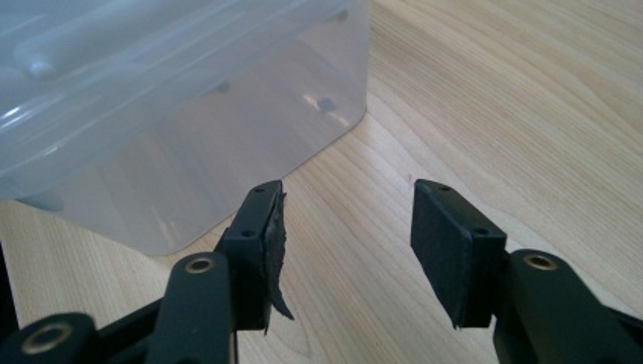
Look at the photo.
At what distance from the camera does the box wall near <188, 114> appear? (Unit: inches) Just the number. 5.1
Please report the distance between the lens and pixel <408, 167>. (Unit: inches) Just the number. 7.7
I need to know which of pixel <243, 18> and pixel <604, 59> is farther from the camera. pixel <604, 59>
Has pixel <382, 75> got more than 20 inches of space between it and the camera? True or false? False
